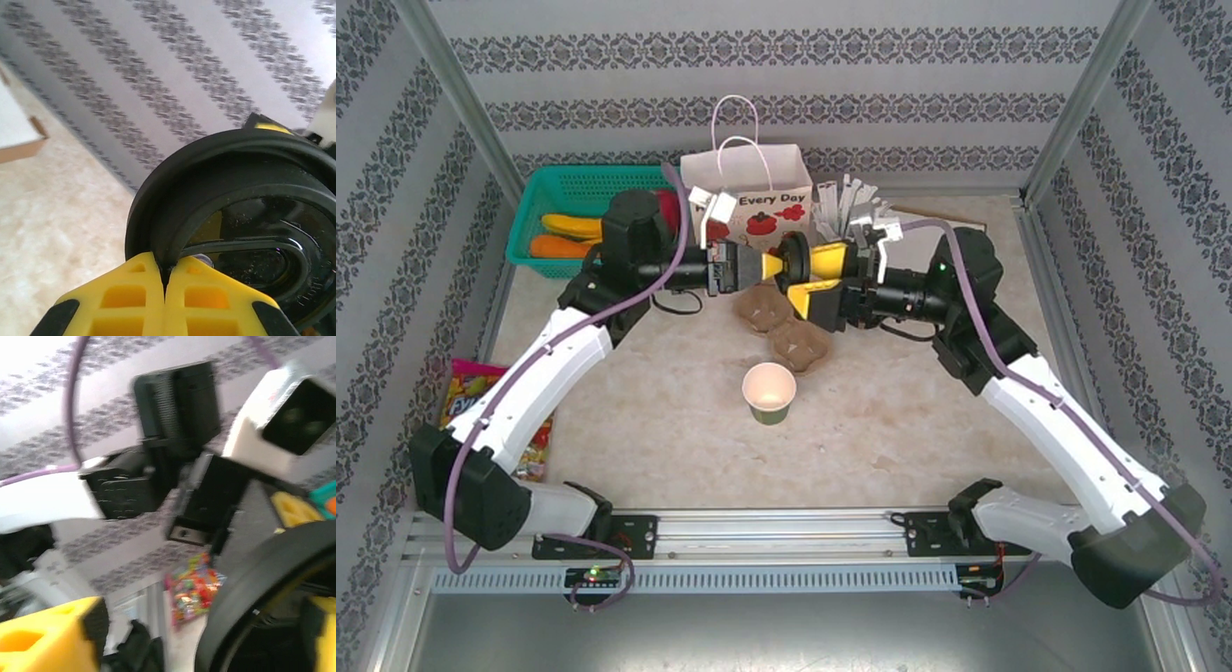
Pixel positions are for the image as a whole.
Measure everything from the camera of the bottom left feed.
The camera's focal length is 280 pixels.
Up or down in the image to point at the lid located at (295, 574)? Up
Align with the lid located at (295, 574): left or right? Right
